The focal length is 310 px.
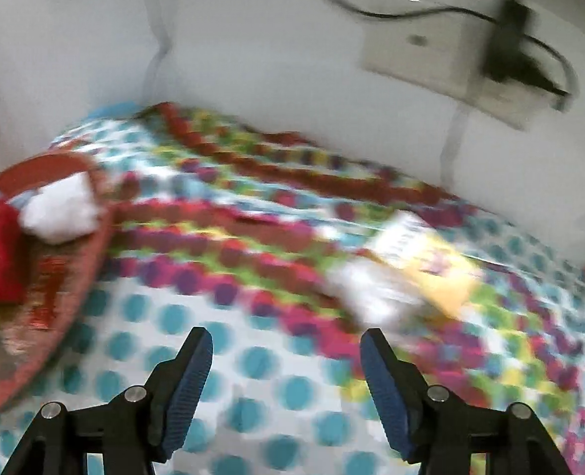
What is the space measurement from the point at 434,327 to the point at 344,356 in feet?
0.258

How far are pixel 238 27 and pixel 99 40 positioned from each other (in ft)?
0.849

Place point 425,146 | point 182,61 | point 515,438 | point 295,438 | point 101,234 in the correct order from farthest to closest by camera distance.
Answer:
1. point 182,61
2. point 425,146
3. point 101,234
4. point 295,438
5. point 515,438

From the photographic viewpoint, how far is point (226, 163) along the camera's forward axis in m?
0.326

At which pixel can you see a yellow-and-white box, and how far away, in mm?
[425, 251], 217 mm

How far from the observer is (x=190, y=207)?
0.905 feet

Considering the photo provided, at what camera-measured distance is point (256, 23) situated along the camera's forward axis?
26.3 centimetres

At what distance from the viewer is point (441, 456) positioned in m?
0.048

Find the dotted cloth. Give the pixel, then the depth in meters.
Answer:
[267,415], 0.168 meters

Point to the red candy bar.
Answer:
(47, 296)

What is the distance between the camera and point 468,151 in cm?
26.9

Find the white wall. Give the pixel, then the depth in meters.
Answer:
(287, 43), 0.270 meters

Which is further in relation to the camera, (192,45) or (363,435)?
(192,45)

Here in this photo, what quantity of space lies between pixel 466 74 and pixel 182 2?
1.030 ft

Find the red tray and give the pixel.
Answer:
[78, 276]

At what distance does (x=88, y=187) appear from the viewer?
0.238 meters

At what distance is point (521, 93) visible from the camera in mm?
196

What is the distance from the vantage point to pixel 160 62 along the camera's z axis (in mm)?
333

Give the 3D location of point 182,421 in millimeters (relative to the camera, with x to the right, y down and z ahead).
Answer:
(-32, 53, 73)

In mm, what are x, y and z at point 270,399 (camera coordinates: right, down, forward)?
(-14, 103, 175)

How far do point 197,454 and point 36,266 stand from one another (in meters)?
0.232

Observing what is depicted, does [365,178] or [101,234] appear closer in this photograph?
[101,234]

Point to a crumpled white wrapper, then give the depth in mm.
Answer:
[373,288], 193 mm
